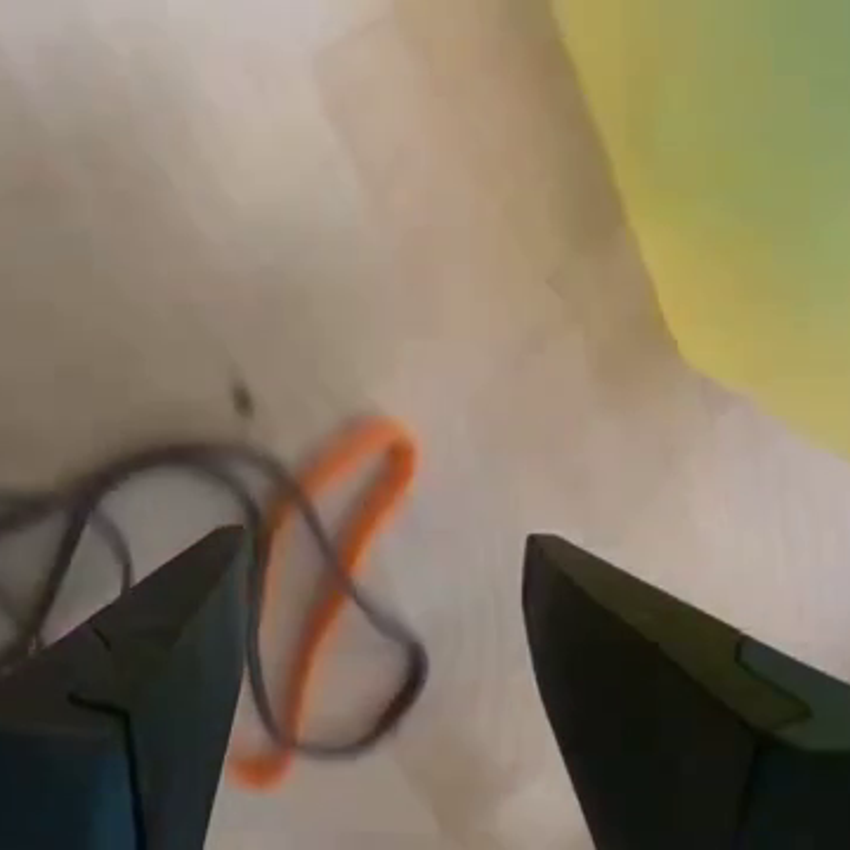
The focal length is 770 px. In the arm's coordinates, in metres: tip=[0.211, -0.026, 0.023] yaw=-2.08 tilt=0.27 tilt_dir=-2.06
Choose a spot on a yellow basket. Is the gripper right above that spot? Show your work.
Yellow basket: at (792, 260)
Spot straight below the gripper: (334, 466)
Error right in the image ≈ 0.054 m
Error up in the image ≈ 0.041 m
Image right, in the arm's axes = (cos(yaw), sin(yaw)) = (cos(-2.08), sin(-2.08)) = (-0.487, -0.873)
Image up, in the arm's axes = (-sin(yaw), cos(yaw)) = (0.873, -0.487)
Move = error right × image right + error up × image up = 0.054 × (-0.487, -0.873) + 0.041 × (0.873, -0.487) = (0.009, -0.067) m
Goal = tip + move = (0.211, -0.026) + (0.009, -0.067) = (0.220, -0.093) m
Distance to move = √(0.009² + (-0.067)²) = 0.068 m
Lined up (within 0.02 m)? 0.068 ≥ 0.02, so no
